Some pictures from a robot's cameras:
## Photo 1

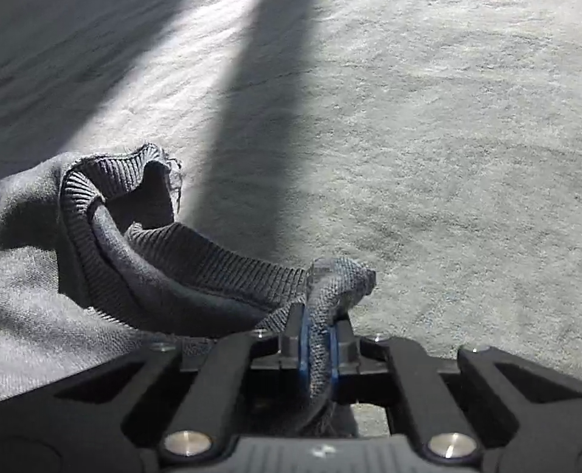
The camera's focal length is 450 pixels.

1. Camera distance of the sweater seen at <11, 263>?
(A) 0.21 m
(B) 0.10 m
(A) 0.21 m
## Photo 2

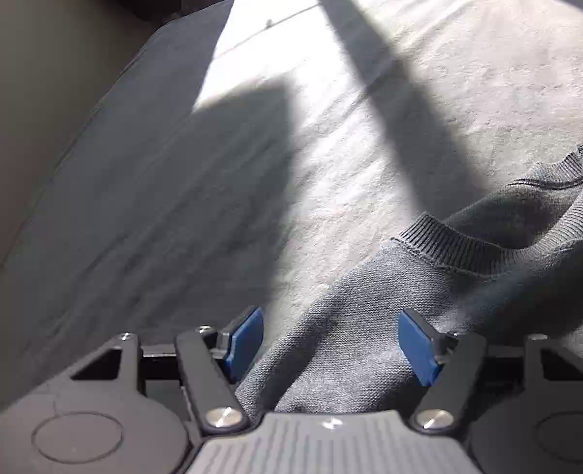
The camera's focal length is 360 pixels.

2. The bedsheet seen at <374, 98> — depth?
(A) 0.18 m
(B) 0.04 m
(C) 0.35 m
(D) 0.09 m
(C) 0.35 m
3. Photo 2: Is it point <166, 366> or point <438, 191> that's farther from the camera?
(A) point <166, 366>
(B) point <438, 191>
(B) point <438, 191>
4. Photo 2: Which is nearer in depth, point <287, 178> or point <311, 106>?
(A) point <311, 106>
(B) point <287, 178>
(B) point <287, 178>
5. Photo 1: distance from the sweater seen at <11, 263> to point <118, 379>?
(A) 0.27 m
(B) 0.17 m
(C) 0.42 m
(B) 0.17 m
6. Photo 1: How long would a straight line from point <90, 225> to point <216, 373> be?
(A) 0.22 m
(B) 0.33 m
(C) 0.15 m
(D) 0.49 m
(C) 0.15 m
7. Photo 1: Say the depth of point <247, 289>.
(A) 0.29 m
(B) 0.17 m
(B) 0.17 m
